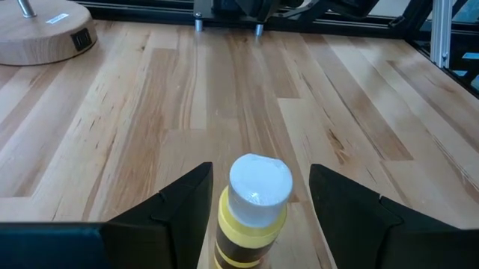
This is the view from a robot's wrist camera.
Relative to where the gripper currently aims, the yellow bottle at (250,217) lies 0.6 centimetres left and 1.3 centimetres down.
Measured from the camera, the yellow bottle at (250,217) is 10.4 centimetres away.
